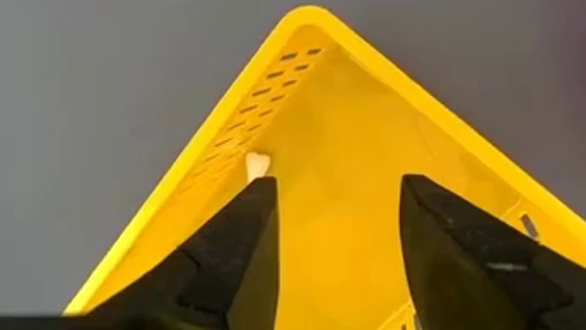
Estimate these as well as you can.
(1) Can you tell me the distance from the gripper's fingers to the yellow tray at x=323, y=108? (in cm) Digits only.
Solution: 9.9
